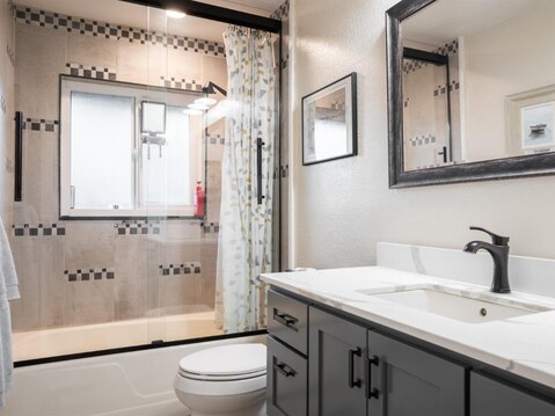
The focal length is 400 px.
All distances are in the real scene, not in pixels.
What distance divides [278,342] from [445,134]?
989 millimetres

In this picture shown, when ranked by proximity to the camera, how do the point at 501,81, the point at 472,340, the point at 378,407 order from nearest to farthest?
the point at 472,340, the point at 378,407, the point at 501,81

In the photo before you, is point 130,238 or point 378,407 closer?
point 378,407

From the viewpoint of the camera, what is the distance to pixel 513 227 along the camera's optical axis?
121 centimetres

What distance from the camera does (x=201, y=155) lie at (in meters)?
2.79

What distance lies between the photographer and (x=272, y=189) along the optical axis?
2825mm

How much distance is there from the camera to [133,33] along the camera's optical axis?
2941mm

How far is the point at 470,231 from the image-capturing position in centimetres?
136

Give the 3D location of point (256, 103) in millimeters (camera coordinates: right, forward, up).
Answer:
(-142, 2790, 729)

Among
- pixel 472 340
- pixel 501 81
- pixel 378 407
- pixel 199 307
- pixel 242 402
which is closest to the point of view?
pixel 472 340

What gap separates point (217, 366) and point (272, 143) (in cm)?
155

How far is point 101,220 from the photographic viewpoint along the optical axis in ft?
9.85

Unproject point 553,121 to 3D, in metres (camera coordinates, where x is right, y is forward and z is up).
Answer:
(0.78, 1.09, 0.25)

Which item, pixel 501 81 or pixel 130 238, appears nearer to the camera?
pixel 501 81

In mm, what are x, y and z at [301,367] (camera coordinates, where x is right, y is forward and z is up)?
(81, 1304, -525)

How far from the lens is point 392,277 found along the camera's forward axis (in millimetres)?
1470

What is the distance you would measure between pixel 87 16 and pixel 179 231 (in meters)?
1.66

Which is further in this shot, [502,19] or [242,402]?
[242,402]

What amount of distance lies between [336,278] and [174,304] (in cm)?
161

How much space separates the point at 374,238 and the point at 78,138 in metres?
2.28

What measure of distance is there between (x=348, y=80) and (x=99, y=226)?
209cm

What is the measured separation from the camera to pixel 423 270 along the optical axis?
1.51 m

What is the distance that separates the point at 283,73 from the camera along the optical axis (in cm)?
280
